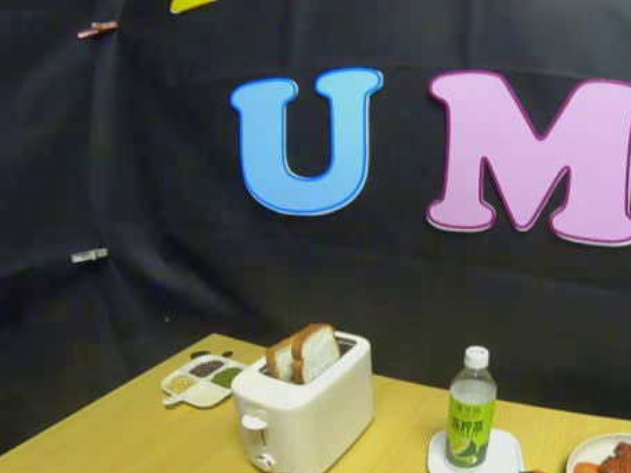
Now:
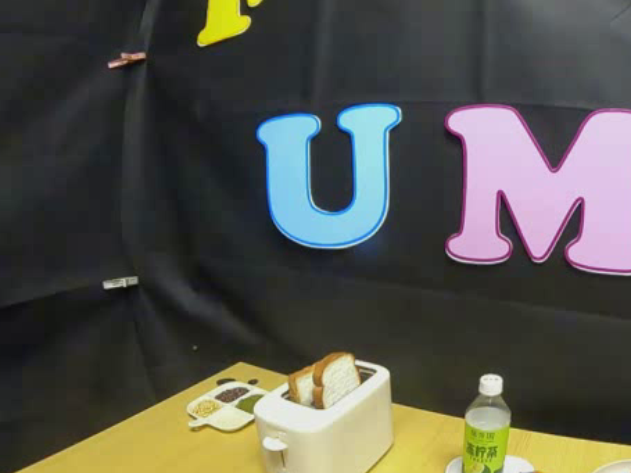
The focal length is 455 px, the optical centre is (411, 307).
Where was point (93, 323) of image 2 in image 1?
[63, 298]
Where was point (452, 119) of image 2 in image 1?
[436, 85]
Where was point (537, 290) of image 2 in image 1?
[520, 259]
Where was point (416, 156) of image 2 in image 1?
[398, 121]
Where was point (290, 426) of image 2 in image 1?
[269, 403]
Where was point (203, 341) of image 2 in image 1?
[175, 313]
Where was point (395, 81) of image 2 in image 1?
[378, 46]
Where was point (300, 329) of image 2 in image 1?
[275, 298]
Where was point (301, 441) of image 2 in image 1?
[281, 419]
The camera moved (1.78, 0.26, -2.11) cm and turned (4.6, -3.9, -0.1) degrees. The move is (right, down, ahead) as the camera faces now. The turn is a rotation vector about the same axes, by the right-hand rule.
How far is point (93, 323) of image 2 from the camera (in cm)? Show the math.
In image 1: (63, 298)
Lens distortion: too large to triangulate
Estimated depth ~ 104.0 cm
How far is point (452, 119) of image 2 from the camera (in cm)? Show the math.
In image 1: (436, 85)
Lens distortion: too large to triangulate
Estimated depth ~ 71.5 cm
